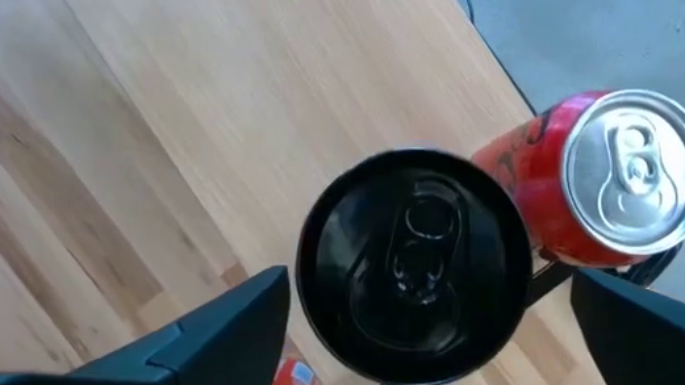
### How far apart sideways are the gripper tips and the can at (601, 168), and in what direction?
Should be 5.3 cm to the right.

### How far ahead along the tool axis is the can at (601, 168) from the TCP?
3.7 cm in the pointing direction.

